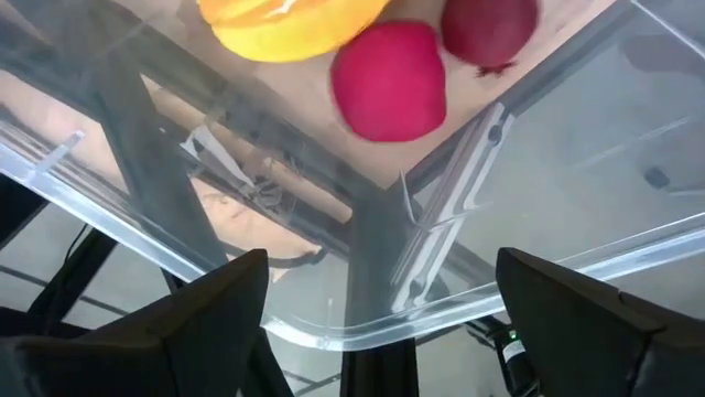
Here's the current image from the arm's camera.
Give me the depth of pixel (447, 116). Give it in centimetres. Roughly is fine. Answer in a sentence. The camera is separated from pixel (447, 116) by 25 cm.
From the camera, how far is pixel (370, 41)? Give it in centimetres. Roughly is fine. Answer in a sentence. In this image, the depth of pixel (370, 41) is roughly 18 cm.
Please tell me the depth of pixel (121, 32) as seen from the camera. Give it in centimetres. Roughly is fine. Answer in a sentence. Along the camera's viewing axis, pixel (121, 32) is 21 cm out.
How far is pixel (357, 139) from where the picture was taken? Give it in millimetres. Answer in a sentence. Pixel (357, 139) appears at a camera distance of 270 mm.
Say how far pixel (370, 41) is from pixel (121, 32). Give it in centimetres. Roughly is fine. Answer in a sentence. A string stretched from pixel (370, 41) to pixel (121, 32) would measure 15 cm.
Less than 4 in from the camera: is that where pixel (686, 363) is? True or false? True
